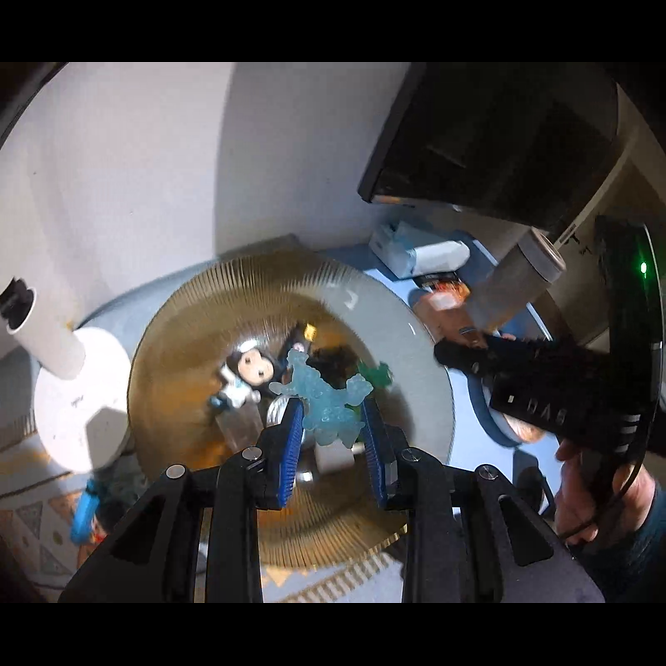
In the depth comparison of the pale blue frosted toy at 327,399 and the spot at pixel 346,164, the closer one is the pale blue frosted toy at 327,399.
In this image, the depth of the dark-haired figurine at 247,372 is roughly 211 mm.
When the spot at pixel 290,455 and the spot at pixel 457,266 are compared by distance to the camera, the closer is the spot at pixel 290,455.
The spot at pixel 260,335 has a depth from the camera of 265 mm.
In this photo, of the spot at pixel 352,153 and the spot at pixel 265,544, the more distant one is the spot at pixel 352,153.
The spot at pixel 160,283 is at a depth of 249 mm.
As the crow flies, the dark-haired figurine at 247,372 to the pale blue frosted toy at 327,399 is 106 mm.
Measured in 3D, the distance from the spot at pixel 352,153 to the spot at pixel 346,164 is 17 mm.
